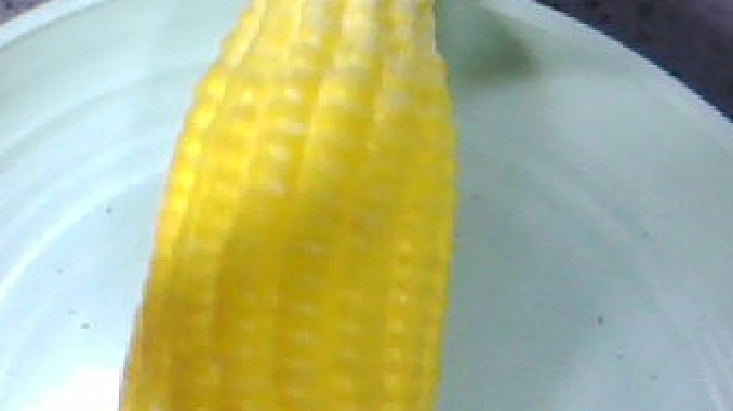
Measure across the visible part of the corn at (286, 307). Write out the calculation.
Actual span: about 4.1 cm
Edges: (144, 288), (440, 329)
Apparent span = sqrt((440 - 144)^2 + (329 - 288)^2) = 299 px
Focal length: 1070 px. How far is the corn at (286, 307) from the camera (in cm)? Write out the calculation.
Depth = focal length * actual span / apparent span = 1070 * 4.1 / 299 = 14.7 cm
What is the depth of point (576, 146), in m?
0.171
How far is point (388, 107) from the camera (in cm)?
14.0
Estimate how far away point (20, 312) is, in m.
0.202
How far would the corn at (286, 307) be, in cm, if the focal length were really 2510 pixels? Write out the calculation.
Depth = focal length * actual span / apparent span = 2510 * 4.1 / 299 = 34.4 cm
